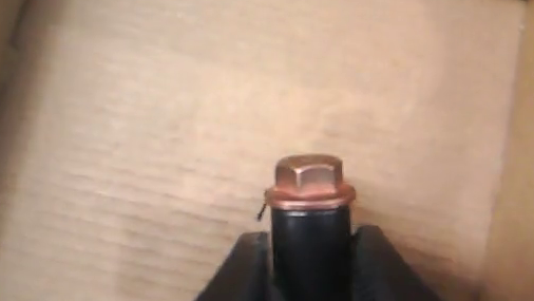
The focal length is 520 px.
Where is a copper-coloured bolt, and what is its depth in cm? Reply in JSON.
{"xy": [308, 180], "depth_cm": 10.5}
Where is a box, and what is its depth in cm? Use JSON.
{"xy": [170, 39], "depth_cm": 14.3}
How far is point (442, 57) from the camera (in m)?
0.148
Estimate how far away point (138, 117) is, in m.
0.140
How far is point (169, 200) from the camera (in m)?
0.138
